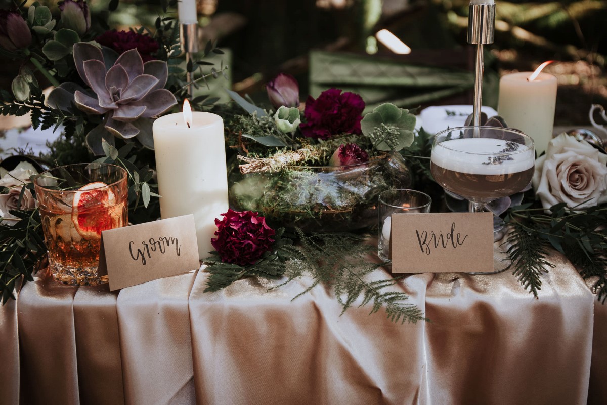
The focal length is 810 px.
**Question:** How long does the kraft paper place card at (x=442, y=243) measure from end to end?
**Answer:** Approximately 9.5 cm.

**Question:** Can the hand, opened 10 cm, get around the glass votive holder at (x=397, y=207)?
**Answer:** Yes.

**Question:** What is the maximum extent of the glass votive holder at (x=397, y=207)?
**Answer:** Approximately 7.3 cm.

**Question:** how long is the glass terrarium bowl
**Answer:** Approximately 18.0 cm.

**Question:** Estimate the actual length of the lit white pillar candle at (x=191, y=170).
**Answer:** Approximately 15.0 cm.

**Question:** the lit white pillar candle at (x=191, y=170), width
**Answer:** Approximately 6.5 cm.

